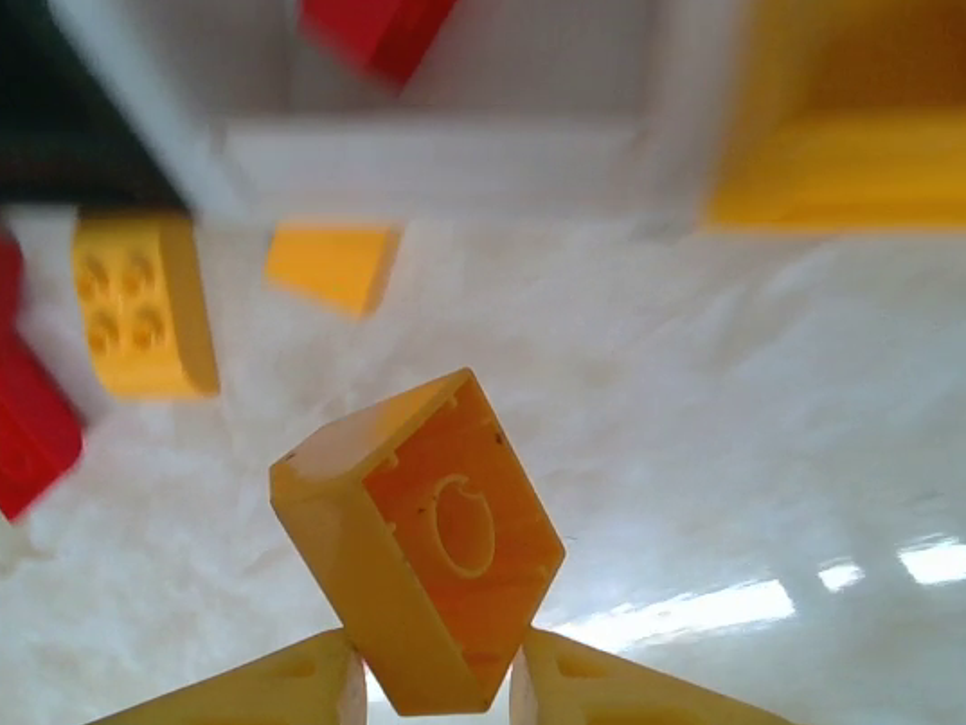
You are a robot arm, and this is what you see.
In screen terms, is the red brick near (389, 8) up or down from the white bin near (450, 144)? up
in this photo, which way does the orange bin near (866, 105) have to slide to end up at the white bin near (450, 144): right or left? left
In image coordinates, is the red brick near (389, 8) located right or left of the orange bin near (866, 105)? left
